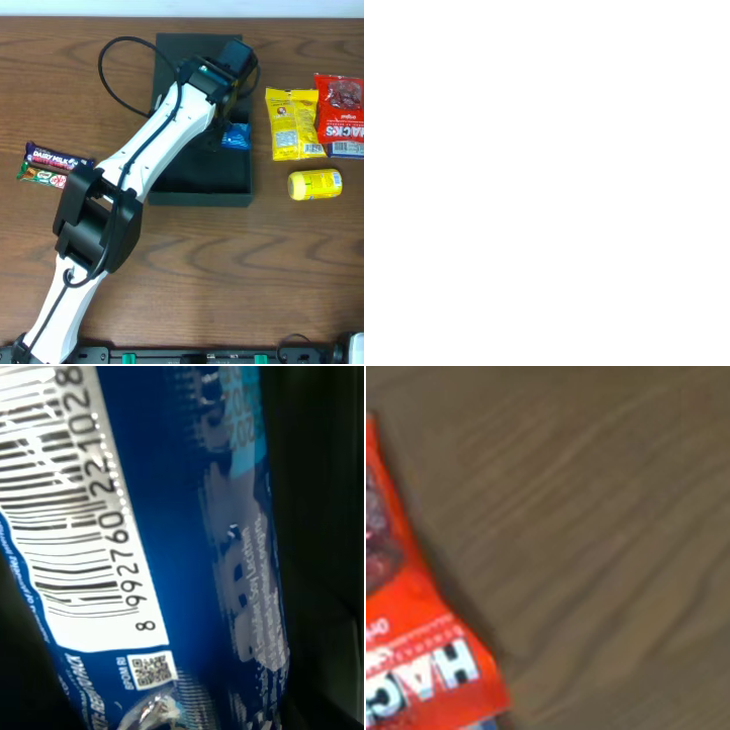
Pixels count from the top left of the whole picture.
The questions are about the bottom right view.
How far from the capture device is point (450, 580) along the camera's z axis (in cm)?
38.0

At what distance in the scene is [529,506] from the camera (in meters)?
0.391

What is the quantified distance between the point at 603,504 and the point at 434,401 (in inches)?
4.16

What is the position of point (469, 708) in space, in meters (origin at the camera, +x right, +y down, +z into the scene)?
(-0.037, 0.073, 0.347)

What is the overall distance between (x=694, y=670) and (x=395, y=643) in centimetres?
14.5

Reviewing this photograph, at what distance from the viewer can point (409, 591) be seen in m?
0.347

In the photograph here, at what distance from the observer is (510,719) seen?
36.7 centimetres

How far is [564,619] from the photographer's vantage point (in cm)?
37.9

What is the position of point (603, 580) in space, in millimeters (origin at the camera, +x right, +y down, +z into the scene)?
(26, 16, 385)

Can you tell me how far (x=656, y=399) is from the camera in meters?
0.408

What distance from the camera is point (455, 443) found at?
396 mm

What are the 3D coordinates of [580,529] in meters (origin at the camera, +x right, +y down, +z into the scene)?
(0.015, -0.010, 0.390)

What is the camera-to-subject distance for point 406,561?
355 millimetres

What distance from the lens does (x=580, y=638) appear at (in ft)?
1.240
